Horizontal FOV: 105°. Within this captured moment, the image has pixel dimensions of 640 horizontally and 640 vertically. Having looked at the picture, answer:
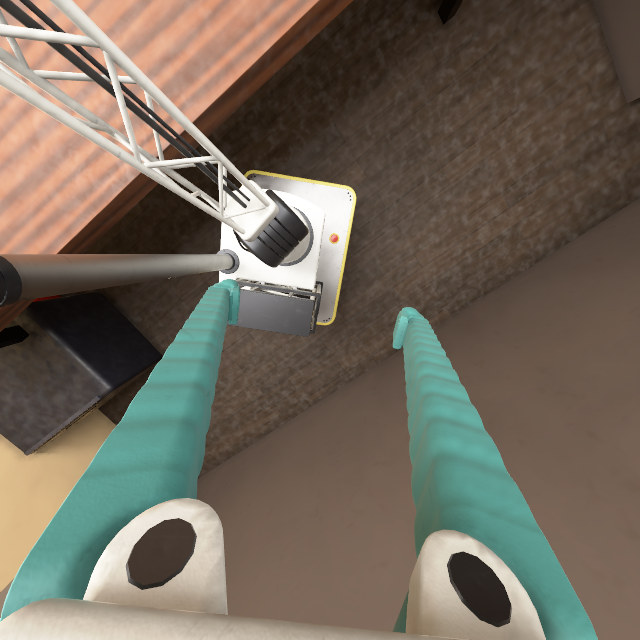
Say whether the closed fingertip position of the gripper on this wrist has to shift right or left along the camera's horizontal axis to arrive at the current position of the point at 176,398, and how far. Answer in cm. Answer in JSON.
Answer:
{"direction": "left", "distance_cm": 4.6}

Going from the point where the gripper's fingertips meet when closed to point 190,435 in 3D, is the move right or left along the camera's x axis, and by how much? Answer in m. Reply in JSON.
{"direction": "left", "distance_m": 0.035}

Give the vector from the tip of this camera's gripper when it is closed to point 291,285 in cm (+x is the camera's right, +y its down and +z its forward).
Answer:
(-10.6, -12.0, 61.4)

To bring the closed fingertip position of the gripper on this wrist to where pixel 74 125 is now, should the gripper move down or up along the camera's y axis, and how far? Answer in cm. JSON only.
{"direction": "up", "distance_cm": 19.6}

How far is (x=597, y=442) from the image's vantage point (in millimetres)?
614

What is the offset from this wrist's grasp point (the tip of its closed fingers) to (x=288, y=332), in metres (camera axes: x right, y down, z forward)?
(-0.102, 0.051, 0.493)

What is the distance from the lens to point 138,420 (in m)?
0.070

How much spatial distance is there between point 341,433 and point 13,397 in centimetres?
165.4

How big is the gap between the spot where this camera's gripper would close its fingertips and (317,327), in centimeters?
123.8

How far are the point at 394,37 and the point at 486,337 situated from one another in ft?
4.931

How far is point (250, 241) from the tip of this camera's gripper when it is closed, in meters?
0.370

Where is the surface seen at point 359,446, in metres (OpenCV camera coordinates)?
(0.180, 0.576, 1.104)

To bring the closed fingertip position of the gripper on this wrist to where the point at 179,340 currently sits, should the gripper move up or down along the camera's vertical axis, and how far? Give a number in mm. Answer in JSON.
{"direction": "down", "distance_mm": 21}

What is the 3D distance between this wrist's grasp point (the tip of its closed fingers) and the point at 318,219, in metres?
0.651

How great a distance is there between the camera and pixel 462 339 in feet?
4.175

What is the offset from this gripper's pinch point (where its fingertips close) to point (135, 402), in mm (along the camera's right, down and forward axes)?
(-56, 36, -227)

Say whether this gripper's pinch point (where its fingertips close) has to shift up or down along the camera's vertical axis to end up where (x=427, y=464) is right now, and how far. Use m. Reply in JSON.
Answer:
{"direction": "down", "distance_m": 0.060}

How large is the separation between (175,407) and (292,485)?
1334 millimetres

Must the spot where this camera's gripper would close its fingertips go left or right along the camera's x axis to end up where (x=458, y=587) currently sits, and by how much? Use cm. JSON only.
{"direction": "right", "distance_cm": 2.5}

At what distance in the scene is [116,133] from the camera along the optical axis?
1.135 feet
